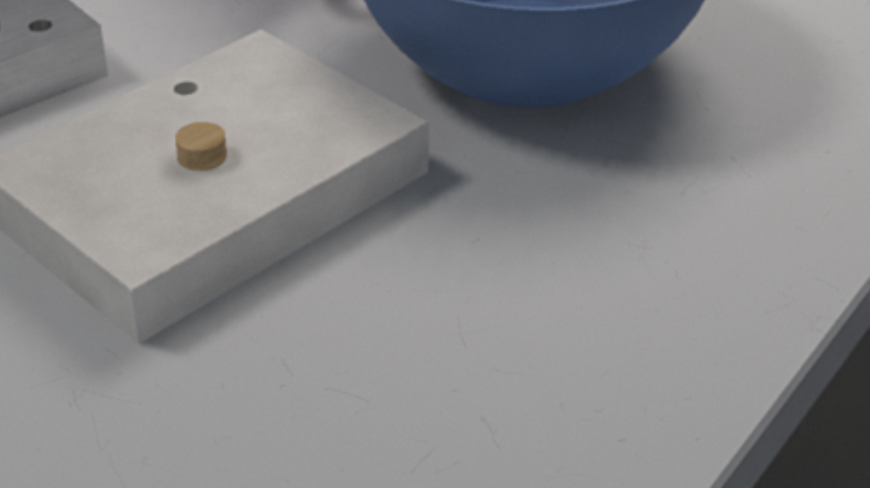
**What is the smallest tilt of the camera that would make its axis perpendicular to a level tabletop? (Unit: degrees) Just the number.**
51

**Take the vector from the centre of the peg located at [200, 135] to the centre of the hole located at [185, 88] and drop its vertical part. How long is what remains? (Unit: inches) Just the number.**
2

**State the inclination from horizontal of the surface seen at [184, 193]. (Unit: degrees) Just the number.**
0

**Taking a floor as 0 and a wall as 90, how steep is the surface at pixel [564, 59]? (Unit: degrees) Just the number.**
72

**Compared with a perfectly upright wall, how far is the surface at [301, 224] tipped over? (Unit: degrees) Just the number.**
0

